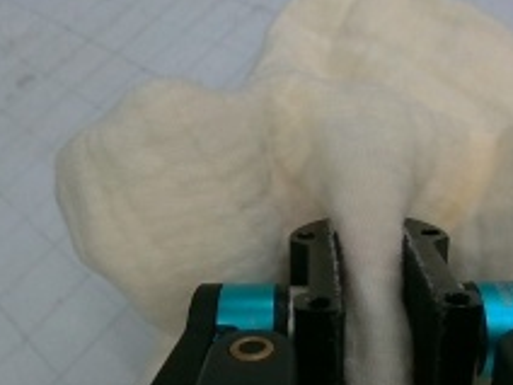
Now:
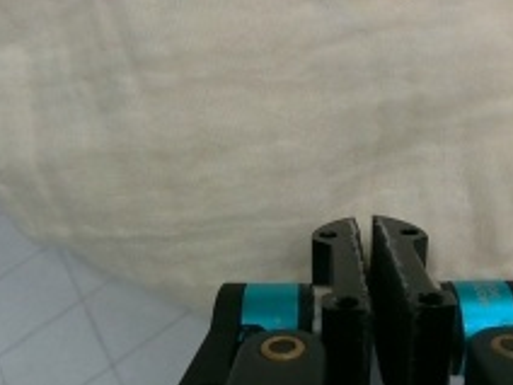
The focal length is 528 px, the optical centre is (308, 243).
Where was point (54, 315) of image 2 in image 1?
out of view
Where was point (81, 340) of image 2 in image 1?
out of view
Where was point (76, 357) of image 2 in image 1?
out of view
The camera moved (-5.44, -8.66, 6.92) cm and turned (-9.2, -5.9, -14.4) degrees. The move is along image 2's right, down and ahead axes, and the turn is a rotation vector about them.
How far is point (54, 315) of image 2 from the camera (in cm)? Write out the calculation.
Match in image 1: out of view, so can't triangulate
Estimated depth ≈ 12.6 cm
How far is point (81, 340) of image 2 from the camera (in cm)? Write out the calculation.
Match in image 1: out of view, so can't triangulate
Estimated depth ≈ 12.2 cm
